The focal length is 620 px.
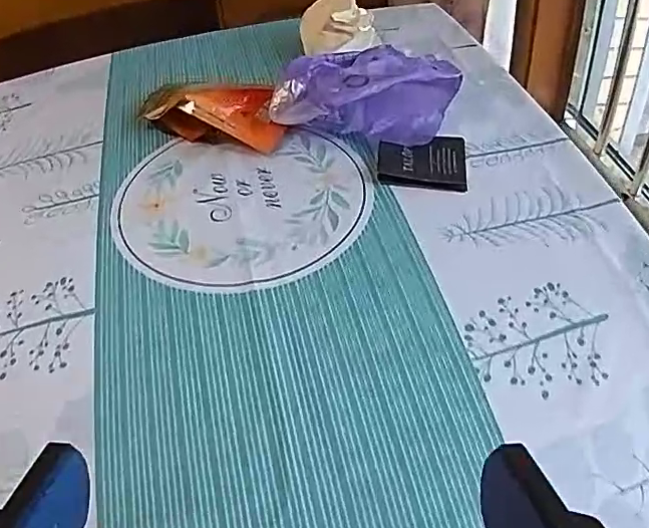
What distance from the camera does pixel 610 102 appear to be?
978mm

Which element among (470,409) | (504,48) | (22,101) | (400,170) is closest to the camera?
(470,409)

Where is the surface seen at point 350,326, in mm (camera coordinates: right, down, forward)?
(16, 39, 386)

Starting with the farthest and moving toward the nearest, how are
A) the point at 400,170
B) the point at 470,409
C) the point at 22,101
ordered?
the point at 22,101 > the point at 400,170 > the point at 470,409

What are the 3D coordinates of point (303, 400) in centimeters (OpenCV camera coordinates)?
(-1.2, 7.8, 34.9)

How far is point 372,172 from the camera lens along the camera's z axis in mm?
490

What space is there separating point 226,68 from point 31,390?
1.307 ft

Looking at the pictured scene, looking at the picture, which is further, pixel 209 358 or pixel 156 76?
pixel 156 76

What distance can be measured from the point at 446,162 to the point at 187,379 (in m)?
0.27

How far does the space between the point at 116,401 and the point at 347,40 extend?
0.40 meters

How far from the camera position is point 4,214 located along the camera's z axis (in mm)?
476

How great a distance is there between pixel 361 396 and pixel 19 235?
11.99 inches

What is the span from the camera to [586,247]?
428mm

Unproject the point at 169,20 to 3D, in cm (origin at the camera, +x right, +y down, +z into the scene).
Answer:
(-28.9, -46.7, 108.8)

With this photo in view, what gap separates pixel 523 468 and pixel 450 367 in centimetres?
26.5

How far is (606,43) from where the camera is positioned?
0.95 metres

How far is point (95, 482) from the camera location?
1.028ft

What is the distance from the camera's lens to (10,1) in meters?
0.96

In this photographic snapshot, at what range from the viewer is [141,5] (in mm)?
1051

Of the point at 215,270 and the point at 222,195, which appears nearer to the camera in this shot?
the point at 215,270

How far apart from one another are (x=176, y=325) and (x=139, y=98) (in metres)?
0.30

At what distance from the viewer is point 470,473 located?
0.31 metres

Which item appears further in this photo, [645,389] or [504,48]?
[504,48]
